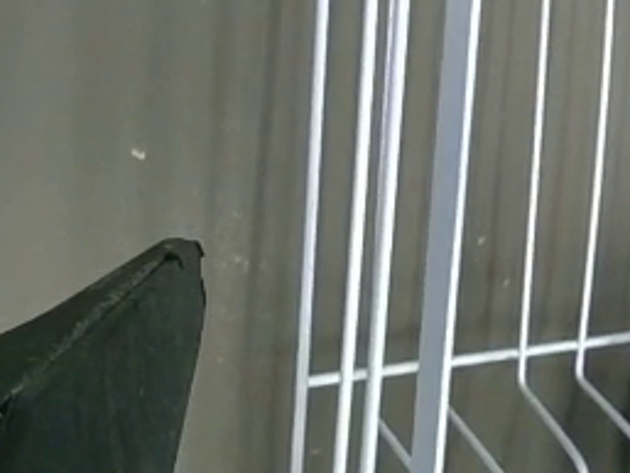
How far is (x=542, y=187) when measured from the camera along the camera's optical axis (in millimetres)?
349

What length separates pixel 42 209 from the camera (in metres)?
0.272

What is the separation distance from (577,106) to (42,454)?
0.292m

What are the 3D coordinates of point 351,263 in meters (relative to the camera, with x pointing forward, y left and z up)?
(0.316, -0.013, -0.008)

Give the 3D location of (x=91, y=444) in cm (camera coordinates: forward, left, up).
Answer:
(10.6, 2.3, -2.2)

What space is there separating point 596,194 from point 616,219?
0.052ft

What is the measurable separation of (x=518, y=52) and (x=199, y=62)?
117mm

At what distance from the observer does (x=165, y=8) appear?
0.275 meters

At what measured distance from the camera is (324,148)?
1.003 ft

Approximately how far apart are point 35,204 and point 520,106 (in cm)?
16.8

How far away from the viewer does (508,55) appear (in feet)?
1.083

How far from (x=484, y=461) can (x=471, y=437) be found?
0.051 feet

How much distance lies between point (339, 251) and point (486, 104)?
2.91 inches

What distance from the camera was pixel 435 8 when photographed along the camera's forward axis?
0.313 meters

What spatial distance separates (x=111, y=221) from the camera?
0.923 feet

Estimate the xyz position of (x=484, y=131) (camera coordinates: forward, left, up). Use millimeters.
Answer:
(332, -60, 37)

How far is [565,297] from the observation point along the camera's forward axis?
364 millimetres

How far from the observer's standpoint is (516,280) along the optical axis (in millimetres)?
351
